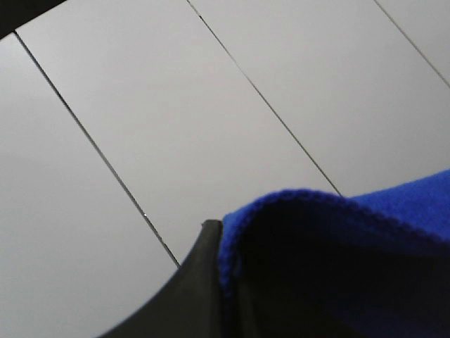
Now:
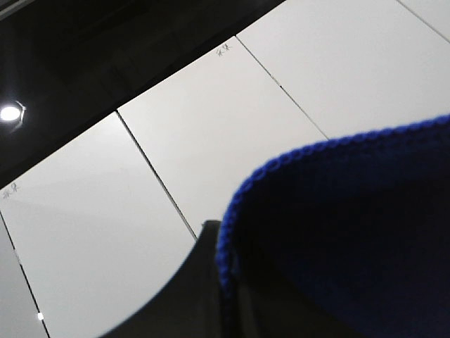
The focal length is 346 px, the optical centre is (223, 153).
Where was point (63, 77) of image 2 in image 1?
out of view
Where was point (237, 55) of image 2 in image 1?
out of view
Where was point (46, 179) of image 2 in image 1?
out of view
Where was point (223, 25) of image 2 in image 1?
out of view
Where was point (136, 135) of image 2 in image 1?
[41, 63]
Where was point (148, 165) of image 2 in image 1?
[56, 96]
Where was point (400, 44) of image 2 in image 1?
out of view
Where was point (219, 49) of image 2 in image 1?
out of view
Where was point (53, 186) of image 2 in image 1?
out of view
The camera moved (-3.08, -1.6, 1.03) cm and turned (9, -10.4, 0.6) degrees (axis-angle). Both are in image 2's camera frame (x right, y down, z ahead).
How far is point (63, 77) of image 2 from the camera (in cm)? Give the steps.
Same point in image 1: out of view, so can't triangulate
Estimated depth ≈ 170.0 cm
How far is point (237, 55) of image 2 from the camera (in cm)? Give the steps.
Same point in image 1: out of view, so can't triangulate
Estimated depth ≈ 63.3 cm
